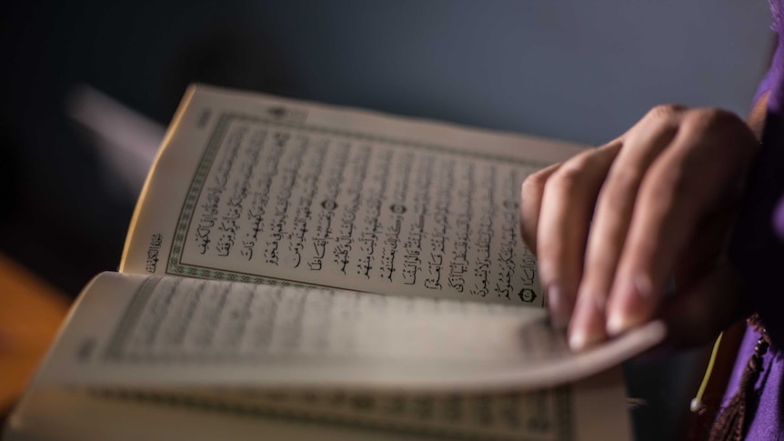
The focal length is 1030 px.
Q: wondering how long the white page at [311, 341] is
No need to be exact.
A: 7in.
